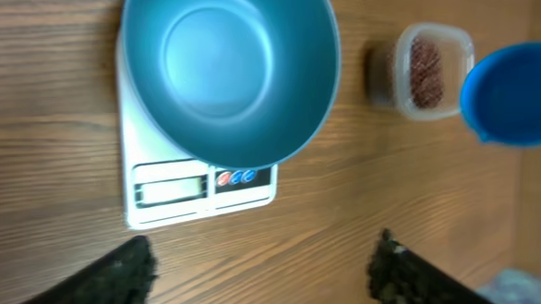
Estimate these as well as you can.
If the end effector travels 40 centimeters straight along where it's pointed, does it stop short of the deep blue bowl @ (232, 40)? no
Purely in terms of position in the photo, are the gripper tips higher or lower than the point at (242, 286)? higher
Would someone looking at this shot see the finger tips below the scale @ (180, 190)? yes
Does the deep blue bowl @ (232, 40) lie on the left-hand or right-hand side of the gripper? left
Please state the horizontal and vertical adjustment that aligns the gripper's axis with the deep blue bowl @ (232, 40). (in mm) left by 33 millimeters, then up by 39 millimeters
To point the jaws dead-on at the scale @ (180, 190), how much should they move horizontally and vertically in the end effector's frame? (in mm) left by 82 millimeters, then down by 88 millimeters
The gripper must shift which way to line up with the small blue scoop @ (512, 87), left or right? right
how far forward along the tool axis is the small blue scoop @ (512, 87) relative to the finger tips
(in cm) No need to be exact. 19 centimeters
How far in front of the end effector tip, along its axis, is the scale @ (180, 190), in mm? 162 millimeters
